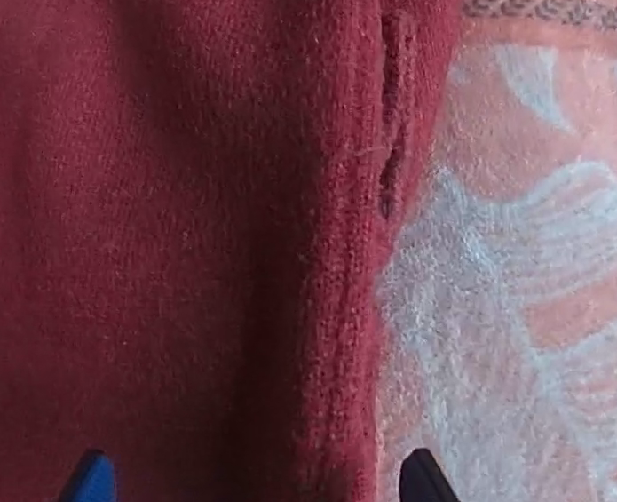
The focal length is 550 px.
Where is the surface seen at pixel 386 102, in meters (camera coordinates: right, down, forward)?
(0.022, -0.041, 0.146)

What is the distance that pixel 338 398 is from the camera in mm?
126

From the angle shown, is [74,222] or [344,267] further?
[74,222]

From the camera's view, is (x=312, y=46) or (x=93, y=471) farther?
(x=312, y=46)

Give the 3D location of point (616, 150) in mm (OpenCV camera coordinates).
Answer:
(97, -34, 151)

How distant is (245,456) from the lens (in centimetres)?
13.1

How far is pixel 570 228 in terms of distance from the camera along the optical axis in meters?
0.149

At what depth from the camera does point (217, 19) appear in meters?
0.156

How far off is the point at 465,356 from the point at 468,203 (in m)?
0.046

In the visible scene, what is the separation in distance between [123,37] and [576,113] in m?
0.151

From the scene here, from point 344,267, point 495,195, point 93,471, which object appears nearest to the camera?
point 93,471

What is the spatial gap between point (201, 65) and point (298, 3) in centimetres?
3.4

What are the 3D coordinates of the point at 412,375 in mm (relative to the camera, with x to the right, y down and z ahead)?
(30, 35, 150)

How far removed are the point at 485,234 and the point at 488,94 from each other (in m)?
0.048

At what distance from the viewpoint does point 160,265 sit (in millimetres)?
149

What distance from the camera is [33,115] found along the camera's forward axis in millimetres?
176

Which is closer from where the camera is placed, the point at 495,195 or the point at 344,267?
the point at 344,267

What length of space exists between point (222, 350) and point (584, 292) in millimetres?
104

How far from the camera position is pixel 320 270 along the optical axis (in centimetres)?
13.1

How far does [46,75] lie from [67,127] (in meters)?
0.031

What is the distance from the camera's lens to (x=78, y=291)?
0.153 meters

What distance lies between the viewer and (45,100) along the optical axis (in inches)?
6.92

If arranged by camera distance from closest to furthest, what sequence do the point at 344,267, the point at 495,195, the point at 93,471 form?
the point at 93,471 → the point at 344,267 → the point at 495,195
